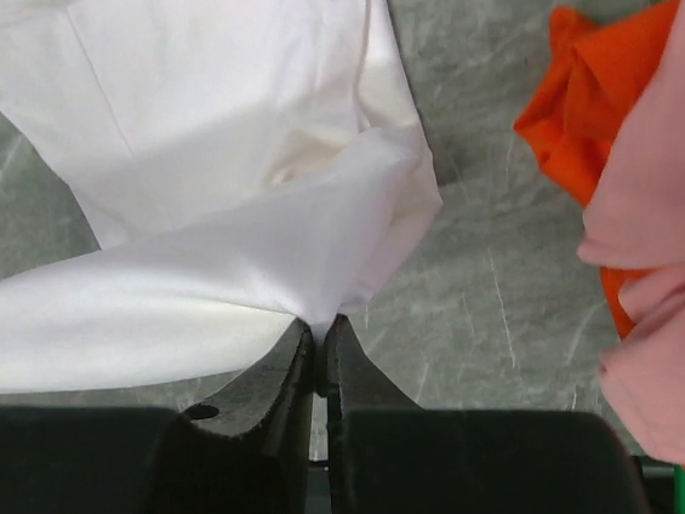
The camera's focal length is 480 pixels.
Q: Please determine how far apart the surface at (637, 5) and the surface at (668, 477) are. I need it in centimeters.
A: 30.6 cm
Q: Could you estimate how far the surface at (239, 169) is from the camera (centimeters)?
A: 33.1 cm
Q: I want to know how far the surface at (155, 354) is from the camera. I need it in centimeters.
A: 17.4 cm
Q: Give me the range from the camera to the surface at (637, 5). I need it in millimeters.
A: 249 mm
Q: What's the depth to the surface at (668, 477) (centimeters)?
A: 33.0 cm
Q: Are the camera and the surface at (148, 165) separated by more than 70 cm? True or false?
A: False
